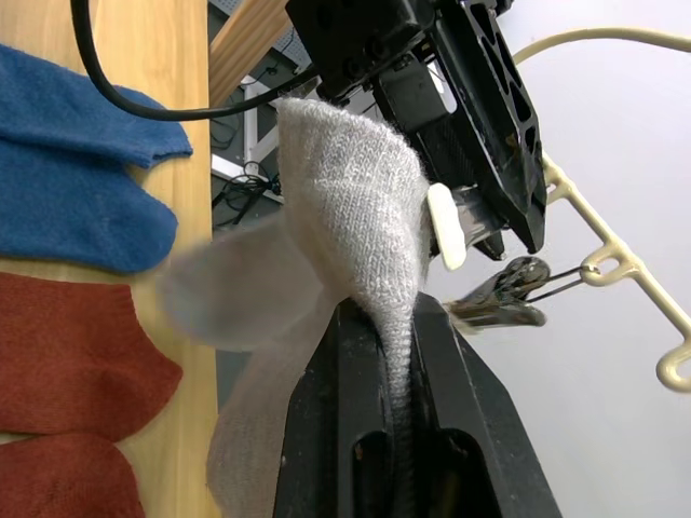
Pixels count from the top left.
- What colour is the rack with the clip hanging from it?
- The rack is cream-coloured.
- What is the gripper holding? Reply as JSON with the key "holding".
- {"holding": "light grey sock"}
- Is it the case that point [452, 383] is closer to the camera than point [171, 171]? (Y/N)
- Y
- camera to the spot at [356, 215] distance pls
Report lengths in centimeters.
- 7.7 centimeters
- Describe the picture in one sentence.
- A black gripper holds a light grey knitted sock beside a wooden table with blue and red socks on it, with another black gripper and a cream-coloured hanging rack with a clip nearby.
